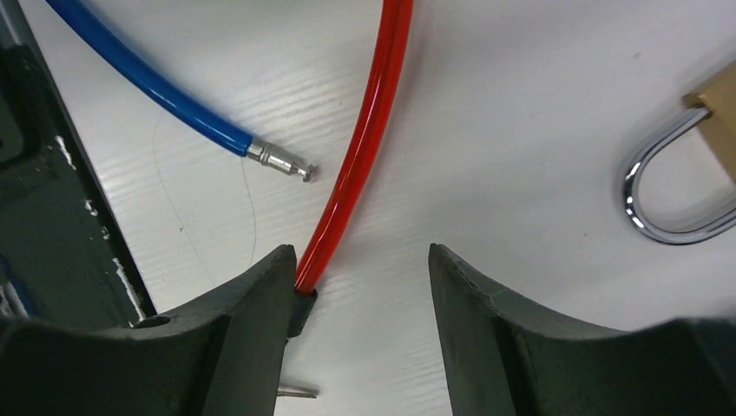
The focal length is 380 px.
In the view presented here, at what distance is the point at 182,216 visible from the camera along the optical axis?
0.639 ft

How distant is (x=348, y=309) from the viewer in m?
0.196

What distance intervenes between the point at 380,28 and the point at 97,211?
17.2 cm

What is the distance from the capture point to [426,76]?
0.572ft

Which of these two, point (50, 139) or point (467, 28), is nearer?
point (467, 28)

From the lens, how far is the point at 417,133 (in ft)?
0.587

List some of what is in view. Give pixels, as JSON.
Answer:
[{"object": "blue plastic-coated cable", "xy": [148, 84]}, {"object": "red plastic-coated cable", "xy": [387, 87]}]

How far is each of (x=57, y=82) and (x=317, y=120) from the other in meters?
0.134

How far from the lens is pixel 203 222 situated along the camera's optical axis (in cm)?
19.4

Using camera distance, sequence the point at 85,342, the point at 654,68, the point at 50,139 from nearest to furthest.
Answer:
1. the point at 85,342
2. the point at 654,68
3. the point at 50,139

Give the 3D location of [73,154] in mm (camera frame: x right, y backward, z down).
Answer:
(-153, -194, -29)

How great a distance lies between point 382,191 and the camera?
185 mm

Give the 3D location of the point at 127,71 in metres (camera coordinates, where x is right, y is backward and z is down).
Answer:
(-0.113, -0.175, -0.065)

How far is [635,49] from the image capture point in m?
0.166

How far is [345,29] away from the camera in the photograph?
17.3cm

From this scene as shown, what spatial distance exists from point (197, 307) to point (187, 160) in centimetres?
12.6

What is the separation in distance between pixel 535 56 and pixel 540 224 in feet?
0.256
